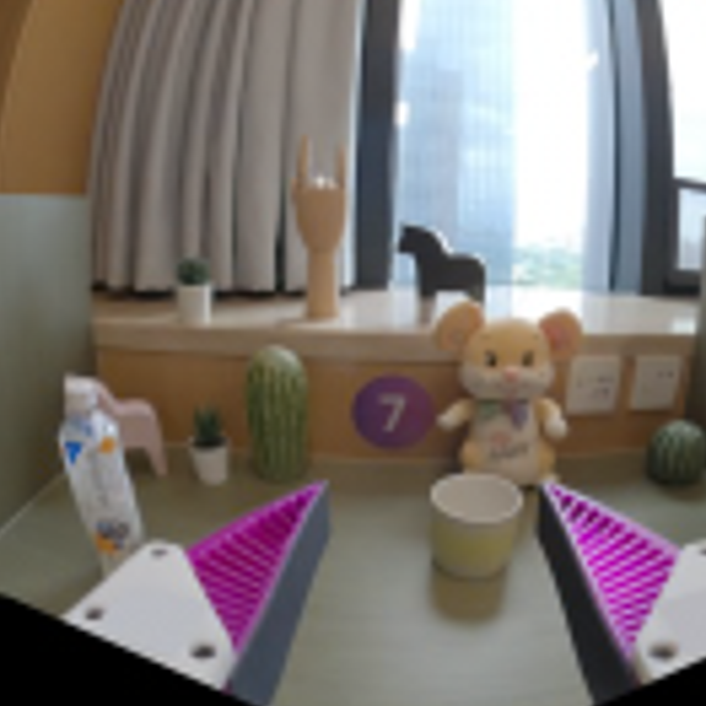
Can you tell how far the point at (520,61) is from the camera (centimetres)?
Around 108.6 cm

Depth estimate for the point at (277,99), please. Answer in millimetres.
Around 864 mm

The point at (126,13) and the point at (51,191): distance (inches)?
Around 20.0 in

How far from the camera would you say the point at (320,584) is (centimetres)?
Around 44.7 cm

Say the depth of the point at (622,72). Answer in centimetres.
Around 102.9 cm

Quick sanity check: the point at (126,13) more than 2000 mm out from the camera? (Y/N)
N

